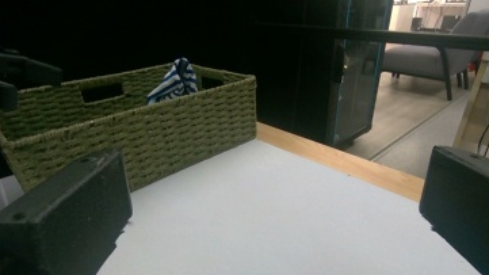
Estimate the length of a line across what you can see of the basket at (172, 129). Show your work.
Physical size ≈ 36.6 cm
Edges: (3, 153), (255, 108)
Size in the image = sqrt((255 - 3)^2 + (153 - 108)^2) = 256 px
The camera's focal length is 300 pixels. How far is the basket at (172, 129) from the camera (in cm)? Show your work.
Distance = focal length * physical size / size in the image = 300 * 36.6 / 256 = 42.9 cm
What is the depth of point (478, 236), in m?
0.077
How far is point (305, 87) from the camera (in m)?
1.530
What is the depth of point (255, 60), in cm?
134.7
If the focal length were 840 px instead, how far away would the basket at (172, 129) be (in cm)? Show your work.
Distance = focal length * physical size / size in the image = 840 * 36.6 / 256 = 120.1 cm
